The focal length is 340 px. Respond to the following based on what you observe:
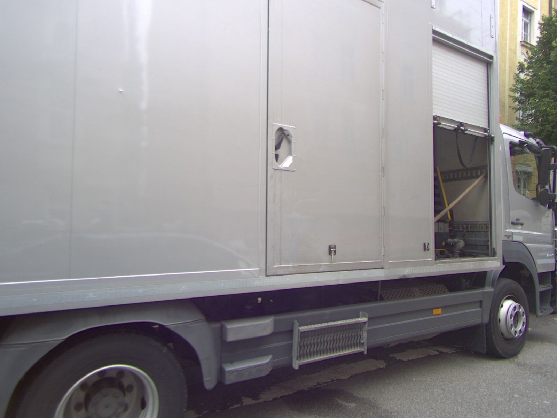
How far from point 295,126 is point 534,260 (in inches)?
155

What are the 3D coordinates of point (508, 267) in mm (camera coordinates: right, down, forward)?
(2419, 590, 3747)

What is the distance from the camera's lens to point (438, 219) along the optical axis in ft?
12.5

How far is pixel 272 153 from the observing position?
2277 millimetres

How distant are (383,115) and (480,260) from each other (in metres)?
1.81

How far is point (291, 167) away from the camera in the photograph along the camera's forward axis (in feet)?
7.70

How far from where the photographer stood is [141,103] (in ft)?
5.87

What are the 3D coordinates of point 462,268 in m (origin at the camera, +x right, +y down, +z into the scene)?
(1.70, 0.53, 3.27)

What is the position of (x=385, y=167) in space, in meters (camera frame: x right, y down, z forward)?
(0.87, -0.33, 2.83)

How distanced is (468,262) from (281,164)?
2209mm

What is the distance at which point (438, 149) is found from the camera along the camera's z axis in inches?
168

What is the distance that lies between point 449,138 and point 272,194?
2.83m

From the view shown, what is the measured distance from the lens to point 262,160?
86.5 inches

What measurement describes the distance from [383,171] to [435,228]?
79cm

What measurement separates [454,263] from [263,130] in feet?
7.39

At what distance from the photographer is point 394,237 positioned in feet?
9.03

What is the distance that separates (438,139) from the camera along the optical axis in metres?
4.26

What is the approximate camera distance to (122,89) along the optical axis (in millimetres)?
1766
